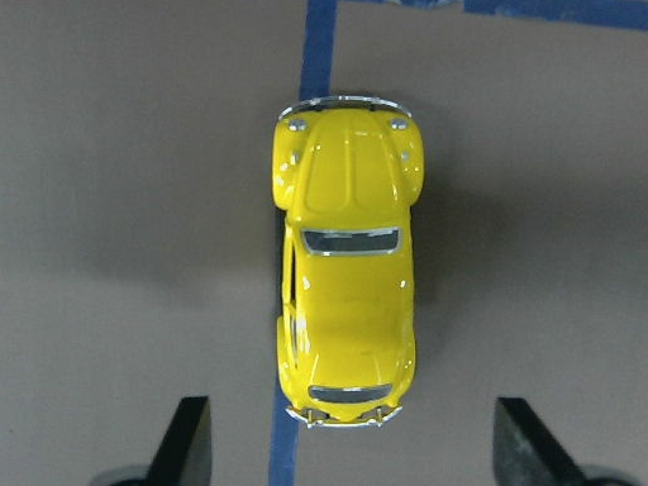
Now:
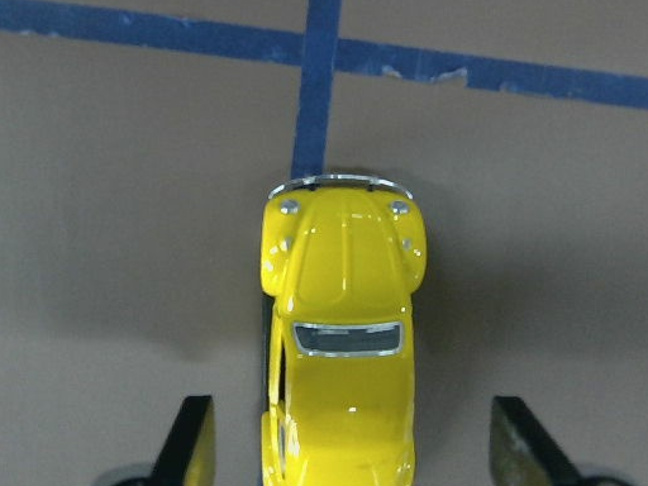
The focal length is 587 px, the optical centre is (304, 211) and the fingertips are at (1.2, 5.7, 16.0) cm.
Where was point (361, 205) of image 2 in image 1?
[363, 123]
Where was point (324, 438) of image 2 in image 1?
[331, 329]
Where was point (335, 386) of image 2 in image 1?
[339, 282]
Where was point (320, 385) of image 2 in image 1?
[327, 282]
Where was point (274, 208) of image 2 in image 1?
[283, 127]
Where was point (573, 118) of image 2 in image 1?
[566, 40]
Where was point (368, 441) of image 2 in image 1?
[370, 330]
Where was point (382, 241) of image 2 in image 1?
[383, 155]
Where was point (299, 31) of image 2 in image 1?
out of view
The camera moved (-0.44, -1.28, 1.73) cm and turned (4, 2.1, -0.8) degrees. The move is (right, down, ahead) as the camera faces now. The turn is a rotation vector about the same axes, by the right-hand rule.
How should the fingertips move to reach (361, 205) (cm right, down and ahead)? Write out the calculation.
Match in image 1: (363, 123)
Lens distortion: small
With the camera's turn undone = (363, 123) rotated by (-4, -2.1, 0.8) degrees = (342, 165)
Disparity in y = 165 − 205 = -40 px
Pixels from centre = 165 − 211 = -46 px
Depth = (focal length × move down − pixels from centre × move ahead) ÷ disparity = (587 × (-1.28) − (-46) × 1.73) ÷ (-40) = (-751.36 − (-79.58)) ÷ (-40) = -671.78 ÷ (-40) = 16.8 cm
Right of the camera = (x − centre x) × depth ÷ focal length = (361 − 304) × 16.8 ÷ 587 = 1.6 cm
Down from the camera = (y − centre y) × depth ÷ focal length = (205 − 211) × 16.8 ÷ 587 = -0.2 cm
From the fingertips = (right, down, depth) − fingertips = (1.6, -0.2, 16.8) − (1.2, 5.7, 16.0) = (0.4, -5.9, 0.8) cm
Between the fingers? no
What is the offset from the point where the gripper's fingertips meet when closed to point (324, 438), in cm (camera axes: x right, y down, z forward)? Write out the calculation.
Match in image 1: (331, 329)
Lens distortion: small
With the camera's turn undone = (331, 329) rotated by (-4, -2.1, 0.8) degrees = (308, 372)
Disparity in y = 372 − 438 = -66 px
Pixels from centre = 372 − 211 = 161 px
Depth = (focal length × move down − pixels from centre × move ahead) ÷ disparity = (587 × (-1.28) − 161 × 1.73) ÷ (-66) = (-751.36 − 278.53) ÷ (-66) = -1029.89 ÷ (-66) = 15.6 cm
Right of the camera = (x − centre x) × depth ÷ focal length = (324 − 304) × 15.6 ÷ 587 = 0.5 cm
Down from the camera = (y − centre y) × depth ÷ focal length = (438 − 211) × 15.6 ÷ 587 = 6.0 cm
From the fingertips = (right, down, depth) − fingertips = (0.5, 6.0, 15.6) − (1.2, 5.7, 16.0) = (-0.7, 0.3, -0.4) cm
Between the fingers? yes
